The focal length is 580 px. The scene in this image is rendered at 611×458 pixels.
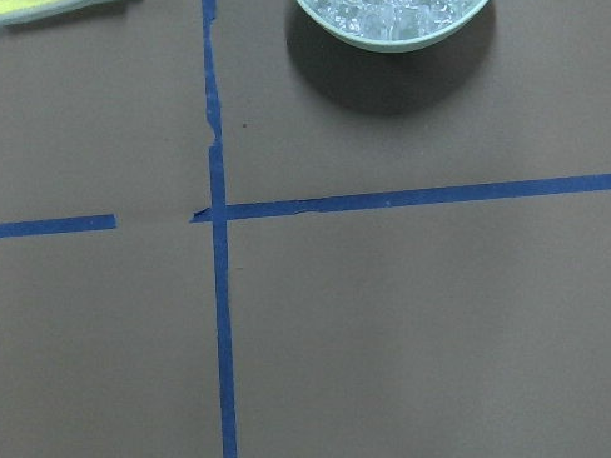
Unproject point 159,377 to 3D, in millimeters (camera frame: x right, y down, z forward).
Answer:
(-96, 98, 388)

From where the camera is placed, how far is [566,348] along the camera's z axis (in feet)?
1.134

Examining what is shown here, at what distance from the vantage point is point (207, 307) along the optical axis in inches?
15.19

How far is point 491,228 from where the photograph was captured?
359mm

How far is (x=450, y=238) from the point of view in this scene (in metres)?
0.363

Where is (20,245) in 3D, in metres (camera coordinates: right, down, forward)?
(-0.195, 0.012, 0.411)

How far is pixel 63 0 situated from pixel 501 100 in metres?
0.298

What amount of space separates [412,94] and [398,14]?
0.052m

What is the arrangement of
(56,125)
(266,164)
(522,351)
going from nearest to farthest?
(522,351) → (266,164) → (56,125)

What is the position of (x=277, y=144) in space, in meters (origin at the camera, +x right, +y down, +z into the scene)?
(-0.018, -0.056, 0.386)

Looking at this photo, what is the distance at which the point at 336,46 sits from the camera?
15.12 inches

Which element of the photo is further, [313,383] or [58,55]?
[58,55]

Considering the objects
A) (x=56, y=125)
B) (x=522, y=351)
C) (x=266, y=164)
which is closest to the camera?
(x=522, y=351)

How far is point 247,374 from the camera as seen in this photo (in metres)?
0.378

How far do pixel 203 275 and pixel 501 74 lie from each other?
233 millimetres

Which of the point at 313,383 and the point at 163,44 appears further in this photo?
the point at 163,44

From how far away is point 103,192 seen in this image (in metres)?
0.404

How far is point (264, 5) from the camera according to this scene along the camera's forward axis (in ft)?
1.294

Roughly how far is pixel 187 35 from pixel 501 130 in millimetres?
219

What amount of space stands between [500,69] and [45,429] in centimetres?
38.3

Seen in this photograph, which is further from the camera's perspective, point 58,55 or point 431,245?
point 58,55

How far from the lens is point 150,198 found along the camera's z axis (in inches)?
15.66

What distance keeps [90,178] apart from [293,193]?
0.461 ft
